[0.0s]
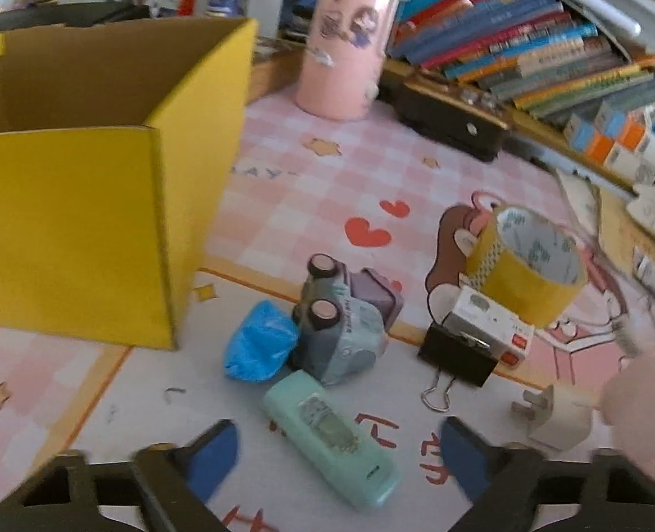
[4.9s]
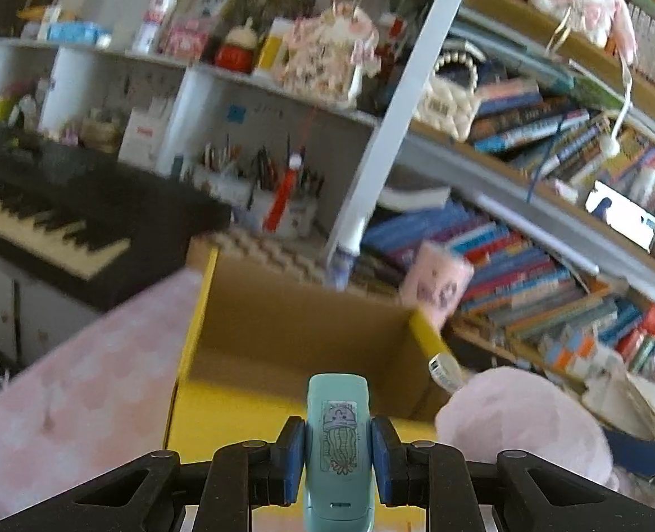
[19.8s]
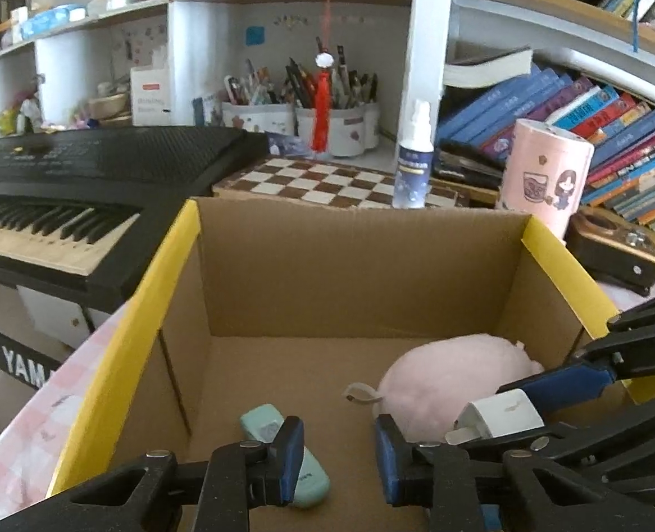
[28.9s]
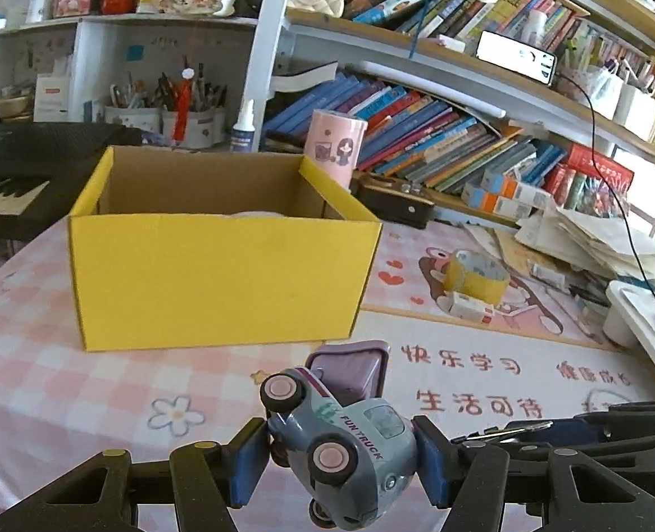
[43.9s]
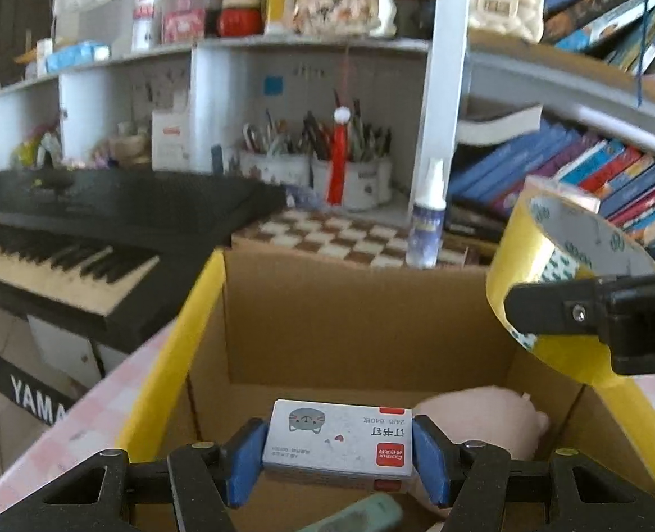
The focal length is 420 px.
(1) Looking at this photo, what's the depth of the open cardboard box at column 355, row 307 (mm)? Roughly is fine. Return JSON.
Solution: {"result_mm": 292}
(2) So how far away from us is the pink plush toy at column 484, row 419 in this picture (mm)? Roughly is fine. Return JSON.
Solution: {"result_mm": 209}
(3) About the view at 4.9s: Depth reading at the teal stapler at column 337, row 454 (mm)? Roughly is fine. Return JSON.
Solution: {"result_mm": 124}
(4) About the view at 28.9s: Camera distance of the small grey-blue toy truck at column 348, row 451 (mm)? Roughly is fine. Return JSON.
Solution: {"result_mm": 105}
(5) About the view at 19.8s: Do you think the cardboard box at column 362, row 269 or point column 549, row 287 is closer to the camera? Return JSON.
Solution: {"result": "point column 549, row 287"}
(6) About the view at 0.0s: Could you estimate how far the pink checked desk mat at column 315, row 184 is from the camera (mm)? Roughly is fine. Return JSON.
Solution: {"result_mm": 332}
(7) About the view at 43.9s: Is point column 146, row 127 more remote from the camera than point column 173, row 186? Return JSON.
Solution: {"result": true}
